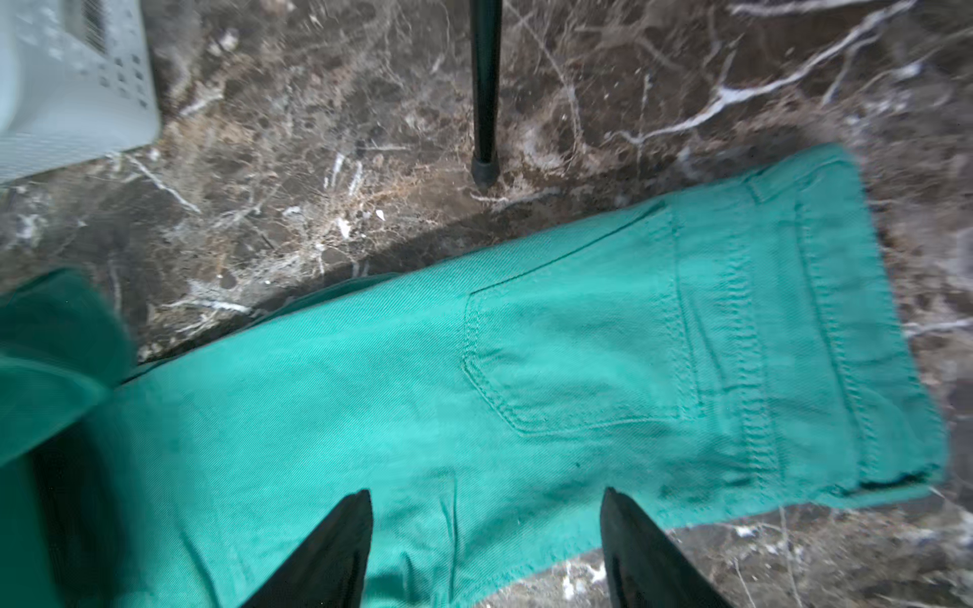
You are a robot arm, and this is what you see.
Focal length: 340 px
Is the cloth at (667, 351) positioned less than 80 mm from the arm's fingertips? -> no
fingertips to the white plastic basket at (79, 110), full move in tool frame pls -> left 262 mm, up 98 mm and forward 186 mm
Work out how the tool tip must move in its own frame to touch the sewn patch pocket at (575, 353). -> right 60 mm, down 35 mm and forward 125 mm
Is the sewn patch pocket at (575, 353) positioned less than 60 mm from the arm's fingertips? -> no
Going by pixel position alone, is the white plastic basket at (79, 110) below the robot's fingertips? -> no
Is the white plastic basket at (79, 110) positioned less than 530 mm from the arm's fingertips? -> yes
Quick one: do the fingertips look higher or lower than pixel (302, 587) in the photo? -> higher
